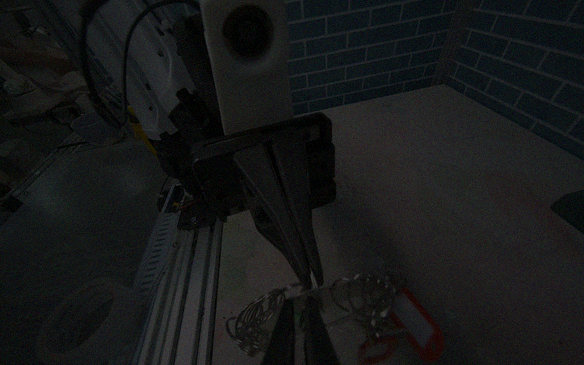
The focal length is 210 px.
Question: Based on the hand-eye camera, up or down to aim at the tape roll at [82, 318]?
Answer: down

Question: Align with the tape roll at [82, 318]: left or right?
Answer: left

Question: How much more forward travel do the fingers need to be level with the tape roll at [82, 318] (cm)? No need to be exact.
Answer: 13

